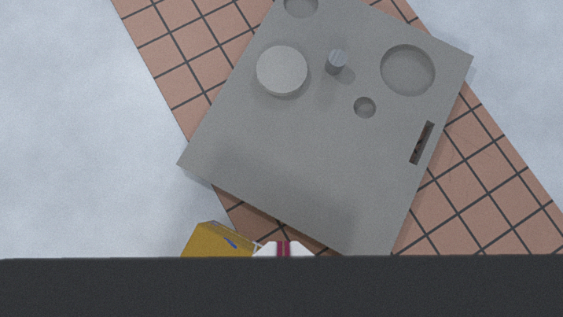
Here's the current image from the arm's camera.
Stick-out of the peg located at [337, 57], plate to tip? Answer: 0.6 inches
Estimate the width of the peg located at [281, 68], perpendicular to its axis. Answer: 1.5 inches
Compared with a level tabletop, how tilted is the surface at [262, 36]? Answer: 0 deg
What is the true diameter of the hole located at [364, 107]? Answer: 0.7 inches
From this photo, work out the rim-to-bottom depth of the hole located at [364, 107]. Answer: 0.3 inches
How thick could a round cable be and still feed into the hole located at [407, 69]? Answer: 1.7 inches
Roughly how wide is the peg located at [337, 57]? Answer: 0.6 inches
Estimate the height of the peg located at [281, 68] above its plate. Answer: 0.3 inches
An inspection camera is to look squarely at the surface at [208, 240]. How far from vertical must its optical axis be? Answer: 0 deg
